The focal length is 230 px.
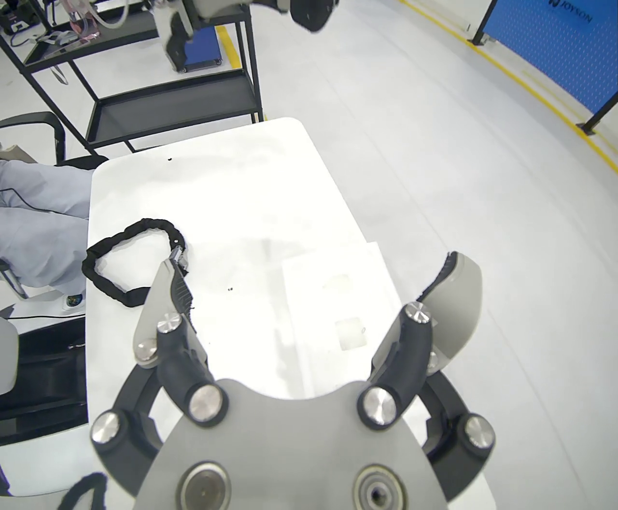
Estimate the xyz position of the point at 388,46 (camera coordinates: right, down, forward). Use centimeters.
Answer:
(86.4, -195.4, 216.4)

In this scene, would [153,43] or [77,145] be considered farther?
[153,43]

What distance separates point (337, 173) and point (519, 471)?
1591 mm

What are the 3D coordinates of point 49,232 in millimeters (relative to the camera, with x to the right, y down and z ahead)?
(-686, -33, 590)

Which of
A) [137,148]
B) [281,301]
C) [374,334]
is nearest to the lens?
[374,334]

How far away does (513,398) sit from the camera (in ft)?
2.850

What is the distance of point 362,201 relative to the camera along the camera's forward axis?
131.0 centimetres

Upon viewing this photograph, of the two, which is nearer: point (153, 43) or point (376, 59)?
point (376, 59)

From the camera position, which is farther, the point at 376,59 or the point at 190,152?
the point at 376,59

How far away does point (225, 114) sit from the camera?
1009 mm

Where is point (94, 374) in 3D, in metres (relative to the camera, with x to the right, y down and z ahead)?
(-0.375, 0.235, 0.395)

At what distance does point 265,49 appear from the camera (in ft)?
6.889

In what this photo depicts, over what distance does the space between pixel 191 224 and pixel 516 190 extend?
183.1 cm

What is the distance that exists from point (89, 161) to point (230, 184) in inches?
25.62

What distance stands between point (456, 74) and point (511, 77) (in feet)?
2.002

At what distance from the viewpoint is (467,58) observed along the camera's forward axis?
6.979 ft

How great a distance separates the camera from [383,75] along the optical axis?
6.274 ft

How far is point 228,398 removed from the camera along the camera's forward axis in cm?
6.0

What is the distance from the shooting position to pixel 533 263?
1140mm

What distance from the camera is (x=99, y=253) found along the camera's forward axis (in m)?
0.481

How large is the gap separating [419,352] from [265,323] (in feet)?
1.320

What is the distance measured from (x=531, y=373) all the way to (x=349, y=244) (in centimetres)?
115.2

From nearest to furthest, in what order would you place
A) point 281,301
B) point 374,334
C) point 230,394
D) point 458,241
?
point 230,394, point 374,334, point 281,301, point 458,241
